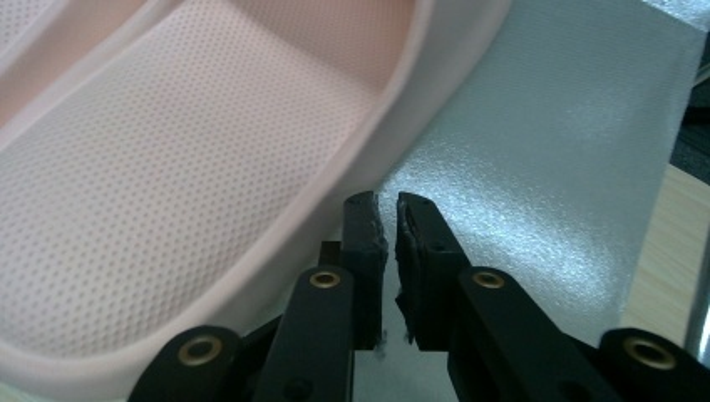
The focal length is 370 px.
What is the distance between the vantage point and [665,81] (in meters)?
0.17

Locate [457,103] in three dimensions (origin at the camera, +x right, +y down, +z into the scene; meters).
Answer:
(0.049, -0.046, 0.170)

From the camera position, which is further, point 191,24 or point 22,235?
point 191,24

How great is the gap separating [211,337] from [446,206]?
0.12m

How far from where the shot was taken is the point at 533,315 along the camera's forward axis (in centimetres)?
6.3

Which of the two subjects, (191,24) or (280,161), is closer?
(280,161)

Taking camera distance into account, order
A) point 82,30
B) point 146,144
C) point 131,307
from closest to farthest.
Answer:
point 131,307, point 146,144, point 82,30

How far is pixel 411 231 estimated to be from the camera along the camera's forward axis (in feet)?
0.30

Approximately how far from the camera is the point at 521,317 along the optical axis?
0.205 feet

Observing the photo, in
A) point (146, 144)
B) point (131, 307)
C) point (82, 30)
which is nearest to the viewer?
point (131, 307)

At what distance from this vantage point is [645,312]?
1.057 ft

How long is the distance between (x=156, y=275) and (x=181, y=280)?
0.01 metres

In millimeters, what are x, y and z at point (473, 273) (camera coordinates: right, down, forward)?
(25, 15, 76)

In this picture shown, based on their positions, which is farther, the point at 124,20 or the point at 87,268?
the point at 124,20

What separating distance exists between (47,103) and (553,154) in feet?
0.81

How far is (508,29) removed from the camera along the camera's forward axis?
0.584 feet

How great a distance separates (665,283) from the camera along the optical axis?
33.1cm

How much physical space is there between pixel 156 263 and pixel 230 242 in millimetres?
29

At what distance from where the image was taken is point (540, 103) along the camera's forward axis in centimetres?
16.9

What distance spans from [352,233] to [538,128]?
0.404ft

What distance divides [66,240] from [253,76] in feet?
0.36

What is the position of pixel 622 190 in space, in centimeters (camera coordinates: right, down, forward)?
(11.9, -0.5, 16.1)

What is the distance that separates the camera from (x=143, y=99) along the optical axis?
0.578 ft
